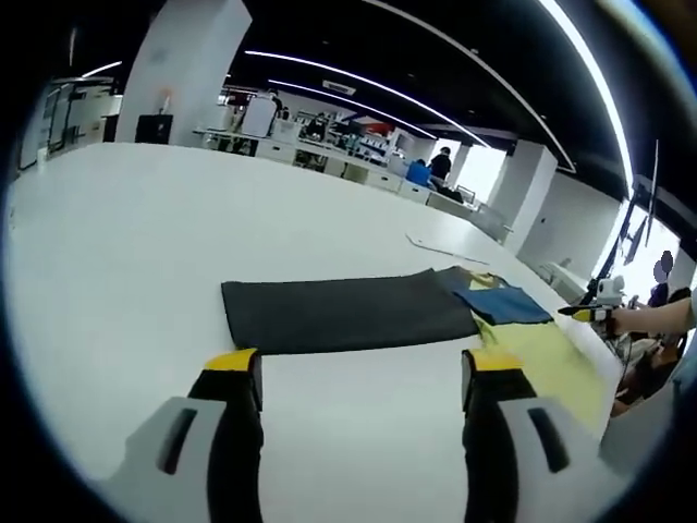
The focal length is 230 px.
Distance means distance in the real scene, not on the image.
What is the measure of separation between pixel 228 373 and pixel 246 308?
12.0 cm

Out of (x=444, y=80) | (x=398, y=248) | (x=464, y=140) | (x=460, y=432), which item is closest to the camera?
(x=460, y=432)

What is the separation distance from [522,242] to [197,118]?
5638 millimetres

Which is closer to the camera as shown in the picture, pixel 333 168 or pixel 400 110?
pixel 333 168

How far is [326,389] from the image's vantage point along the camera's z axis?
0.487ft

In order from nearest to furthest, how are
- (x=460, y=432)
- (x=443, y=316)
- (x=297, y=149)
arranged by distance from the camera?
1. (x=460, y=432)
2. (x=443, y=316)
3. (x=297, y=149)

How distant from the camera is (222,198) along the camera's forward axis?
0.383 meters

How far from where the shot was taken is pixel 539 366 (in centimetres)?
23.3

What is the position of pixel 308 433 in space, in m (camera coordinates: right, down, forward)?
(-0.032, 0.114, 0.113)

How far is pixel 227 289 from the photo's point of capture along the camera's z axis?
19.7cm

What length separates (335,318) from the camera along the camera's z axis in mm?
221

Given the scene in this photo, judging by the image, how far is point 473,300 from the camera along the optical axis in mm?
347

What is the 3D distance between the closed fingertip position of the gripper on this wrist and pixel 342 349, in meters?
0.074

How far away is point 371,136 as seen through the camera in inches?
214.04

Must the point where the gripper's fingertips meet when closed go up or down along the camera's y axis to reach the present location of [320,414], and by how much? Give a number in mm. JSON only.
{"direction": "down", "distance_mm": 58}

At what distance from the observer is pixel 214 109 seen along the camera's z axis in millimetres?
1559

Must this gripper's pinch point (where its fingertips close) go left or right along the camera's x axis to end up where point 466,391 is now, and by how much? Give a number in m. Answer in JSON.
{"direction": "right", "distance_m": 0.051}

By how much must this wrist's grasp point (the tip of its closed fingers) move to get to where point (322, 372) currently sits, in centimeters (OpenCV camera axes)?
(-2.6, 4.0, 3.8)

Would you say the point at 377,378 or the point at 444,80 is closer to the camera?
the point at 377,378

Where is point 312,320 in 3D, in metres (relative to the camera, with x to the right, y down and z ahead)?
(-0.044, 0.061, 0.206)

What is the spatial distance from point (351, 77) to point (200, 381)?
5.950 metres

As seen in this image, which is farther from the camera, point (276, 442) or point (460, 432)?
point (460, 432)

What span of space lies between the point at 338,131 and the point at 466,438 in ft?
20.417

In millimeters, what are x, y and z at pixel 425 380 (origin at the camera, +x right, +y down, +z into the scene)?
(60, 114, 182)

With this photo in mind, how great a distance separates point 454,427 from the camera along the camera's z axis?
139mm

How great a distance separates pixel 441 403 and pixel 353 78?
599.7 centimetres

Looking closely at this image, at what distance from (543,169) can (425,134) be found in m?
3.744
